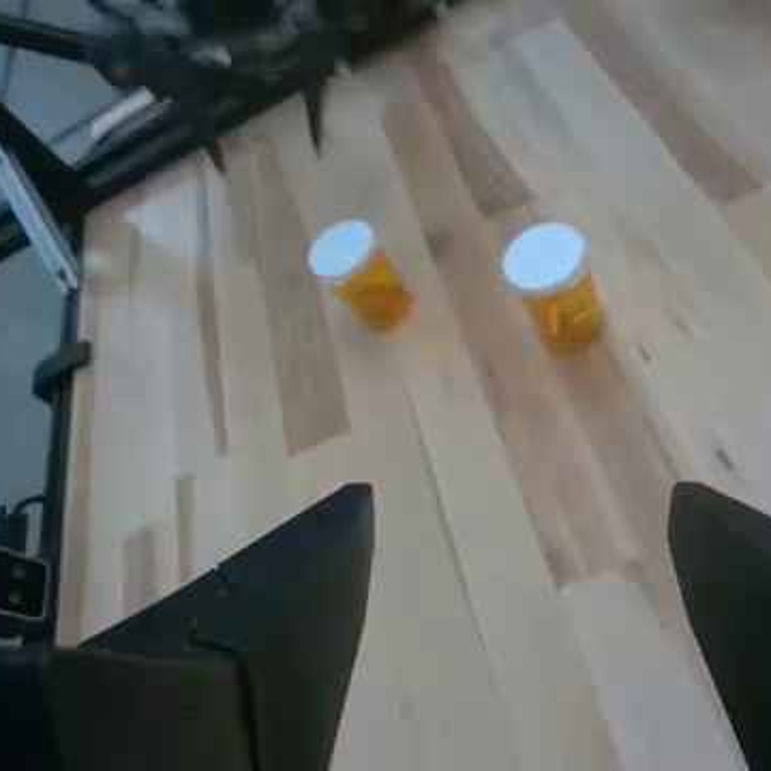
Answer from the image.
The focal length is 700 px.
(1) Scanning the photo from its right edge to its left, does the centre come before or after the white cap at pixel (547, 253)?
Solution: after
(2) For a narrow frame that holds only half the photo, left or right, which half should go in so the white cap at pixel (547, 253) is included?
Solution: right
